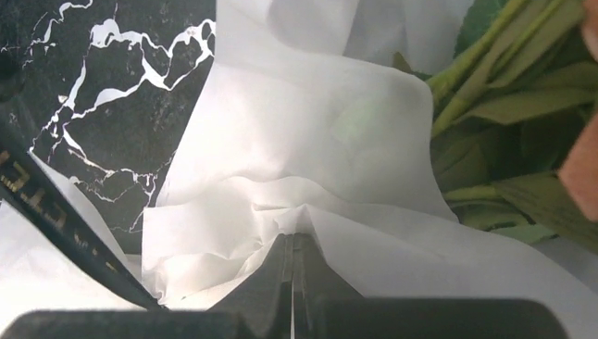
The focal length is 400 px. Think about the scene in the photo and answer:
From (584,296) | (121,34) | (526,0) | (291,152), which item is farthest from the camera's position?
(121,34)

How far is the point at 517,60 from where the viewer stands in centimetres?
8.9

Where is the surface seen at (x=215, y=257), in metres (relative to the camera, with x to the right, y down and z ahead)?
(-0.032, 0.034, 0.154)

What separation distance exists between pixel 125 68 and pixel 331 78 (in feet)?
0.38

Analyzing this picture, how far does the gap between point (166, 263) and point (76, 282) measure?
57mm

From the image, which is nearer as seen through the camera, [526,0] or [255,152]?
[526,0]

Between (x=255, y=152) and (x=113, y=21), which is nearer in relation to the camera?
(x=255, y=152)

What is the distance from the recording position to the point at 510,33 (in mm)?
88

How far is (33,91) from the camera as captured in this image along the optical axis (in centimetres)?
22.5

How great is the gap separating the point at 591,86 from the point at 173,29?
149mm

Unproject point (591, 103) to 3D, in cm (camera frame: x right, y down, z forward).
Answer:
(6.3, -1.4, 8.7)

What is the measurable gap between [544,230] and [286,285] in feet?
0.23

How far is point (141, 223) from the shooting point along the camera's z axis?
206 mm

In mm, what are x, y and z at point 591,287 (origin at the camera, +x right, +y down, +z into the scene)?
(81, 33, 109)

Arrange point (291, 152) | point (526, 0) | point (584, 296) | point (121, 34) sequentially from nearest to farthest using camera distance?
point (526, 0) < point (584, 296) < point (291, 152) < point (121, 34)

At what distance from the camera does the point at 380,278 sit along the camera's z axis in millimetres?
110

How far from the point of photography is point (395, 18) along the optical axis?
4.85 inches

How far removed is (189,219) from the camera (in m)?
0.16

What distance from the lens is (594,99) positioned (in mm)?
85

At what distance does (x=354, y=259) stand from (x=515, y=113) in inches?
2.20

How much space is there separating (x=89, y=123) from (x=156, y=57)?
0.06 metres

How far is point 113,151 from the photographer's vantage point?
0.20 metres
